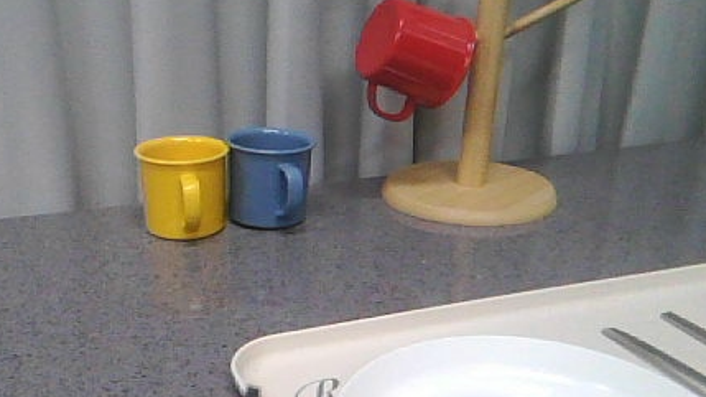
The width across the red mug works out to 9 cm.
